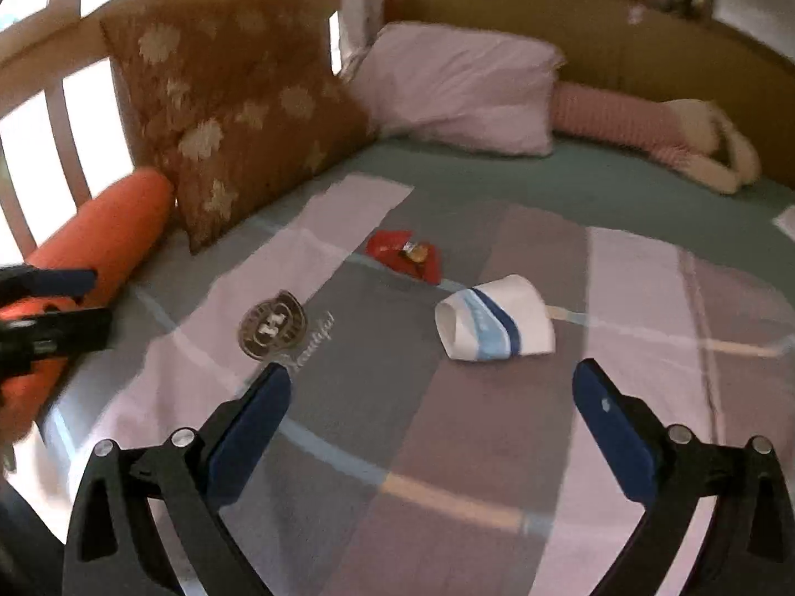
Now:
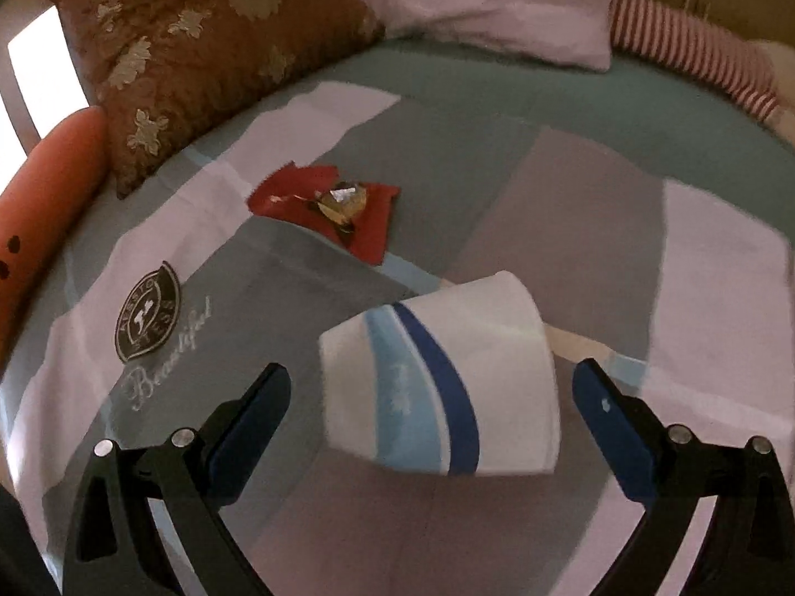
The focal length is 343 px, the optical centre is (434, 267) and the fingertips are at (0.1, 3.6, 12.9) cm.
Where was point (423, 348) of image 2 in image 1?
[487, 304]
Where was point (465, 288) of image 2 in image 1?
[493, 283]
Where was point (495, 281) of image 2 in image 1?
[509, 278]
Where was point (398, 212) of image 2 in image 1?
[443, 257]
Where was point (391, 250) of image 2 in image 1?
[444, 277]
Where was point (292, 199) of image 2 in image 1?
[391, 249]
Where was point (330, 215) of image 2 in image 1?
[413, 258]
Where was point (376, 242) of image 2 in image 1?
[434, 273]
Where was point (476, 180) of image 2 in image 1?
[478, 238]
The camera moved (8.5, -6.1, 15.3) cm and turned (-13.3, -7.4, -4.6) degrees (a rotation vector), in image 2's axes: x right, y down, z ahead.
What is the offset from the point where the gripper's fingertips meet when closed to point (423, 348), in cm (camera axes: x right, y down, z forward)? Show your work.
In image 1: (487, 304)
Lens distortion: small
With the camera's turn undone = (487, 304) rotated by (13.3, 7.4, 4.6) degrees = (534, 230)
Shift in y = 230 − 348 = -118 px
Pixels from centre = 230 − 267 = -37 px
Depth = (focal length × move down − pixels from centre × move ahead) ÷ shift = (343 × (-6.1) − (-37) × 15.3) ÷ (-118) = (-2092.3 − (-566.1)) ÷ (-118) = -1526.2 ÷ (-118) = 12.9 cm
Right of the camera = (x − centre x) × depth ÷ focal length = (423 − 434) × 12.9 ÷ 343 = -0.4 cm
Down from the camera = (y − centre y) × depth ÷ focal length = (348 − 267) × 12.9 ÷ 343 = 3.0 cm
From the fingertips = (right, down, depth) − fingertips = (-0.4, 3.0, 12.9) − (0.1, 3.6, 12.9) = (-0.5, -0.6, 0.0) cm
Between the fingers? yes
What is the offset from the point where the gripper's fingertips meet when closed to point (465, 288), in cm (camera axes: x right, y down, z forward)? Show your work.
In image 1: (493, 283)
Lens distortion: small
With the camera's turn undone = (493, 283) rotated by (13.3, 7.4, 4.6) degrees = (543, 209)
Shift in y = 209 − 288 = -79 px
Pixels from centre = 209 − 267 = -58 px
Depth = (focal length × move down − pixels from centre × move ahead) ÷ shift = (343 × (-6.1) − (-58) × 15.3) ÷ (-79) = (-2092.3 − (-887.4)) ÷ (-79) = -1204.9 ÷ (-79) = 15.3 cm
Right of the camera = (x − centre x) × depth ÷ focal length = (465 − 434) × 15.3 ÷ 343 = 1.4 cm
Down from the camera = (y − centre y) × depth ÷ focal length = (288 − 267) × 15.3 ÷ 343 = 0.9 cm
From the fingertips = (right, down, depth) − fingertips = (1.4, 0.9, 15.3) − (0.1, 3.6, 12.9) = (1.3, -2.7, 2.4) cm
Between the fingers? no
